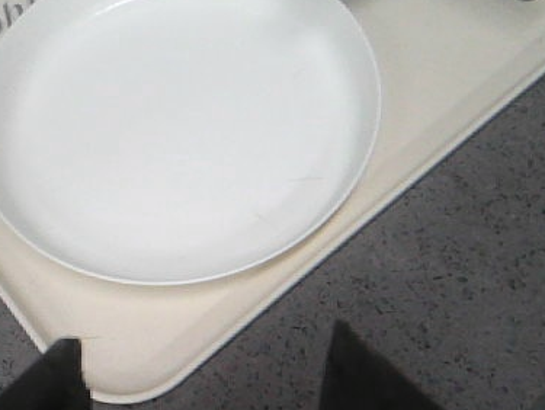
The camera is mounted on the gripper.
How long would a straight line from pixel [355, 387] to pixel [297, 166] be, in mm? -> 223 mm
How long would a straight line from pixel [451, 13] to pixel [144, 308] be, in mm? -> 210 mm
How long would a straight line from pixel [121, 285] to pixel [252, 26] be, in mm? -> 150 mm
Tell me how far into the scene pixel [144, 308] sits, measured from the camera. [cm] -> 29.2 cm
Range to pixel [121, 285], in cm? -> 29.8 cm
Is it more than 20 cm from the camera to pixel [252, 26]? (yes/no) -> yes
